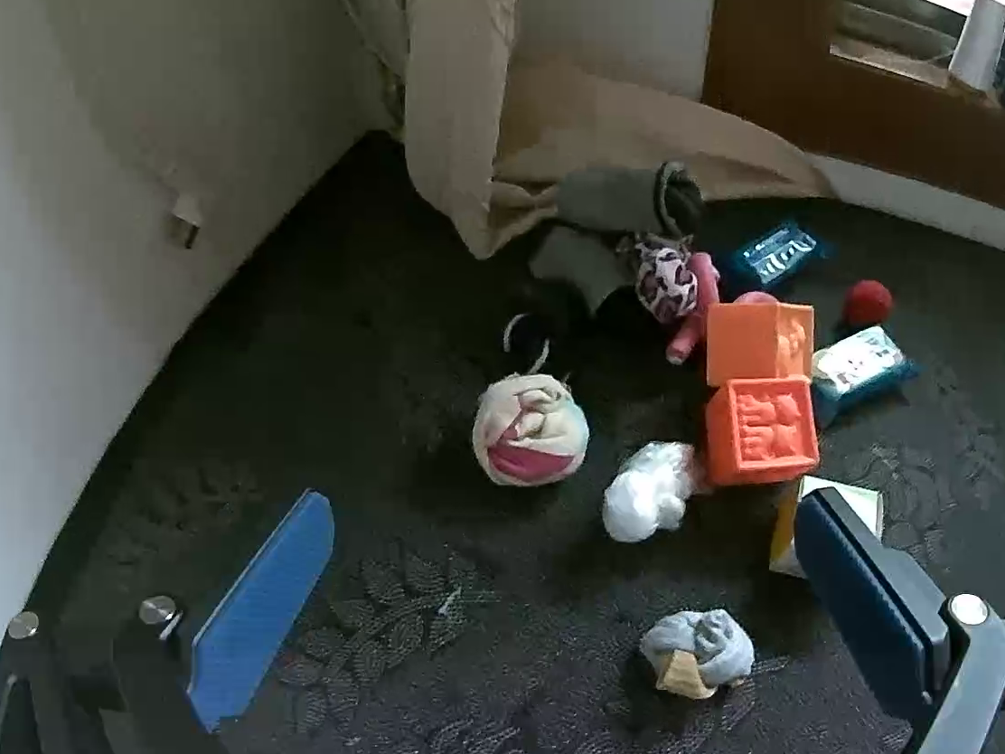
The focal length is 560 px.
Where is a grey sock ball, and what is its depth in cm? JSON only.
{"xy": [698, 653], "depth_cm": 23.0}
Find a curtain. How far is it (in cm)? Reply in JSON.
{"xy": [454, 9], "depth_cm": 31.4}
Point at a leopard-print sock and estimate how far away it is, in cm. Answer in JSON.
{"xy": [666, 280], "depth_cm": 34.7}
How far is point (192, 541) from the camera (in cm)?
28.6
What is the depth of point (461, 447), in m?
0.346
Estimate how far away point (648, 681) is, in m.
0.247
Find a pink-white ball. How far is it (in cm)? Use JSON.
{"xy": [530, 429], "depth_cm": 31.3}
